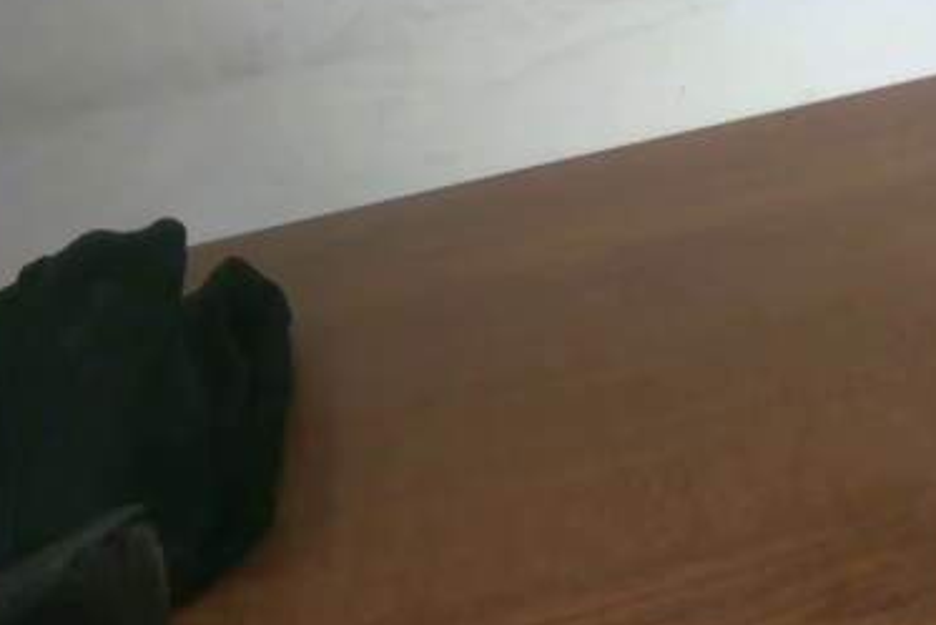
Lateral shift needed to align the end effector with the dark garment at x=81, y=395 (centimetres)? Reply in plain English. -> 19 centimetres to the left.
How far in front of the tool tip does the dark garment sit along the gripper's axis, ignoring sideways offset (centimetres)? Reply in plain English. -> That'd be 18 centimetres.
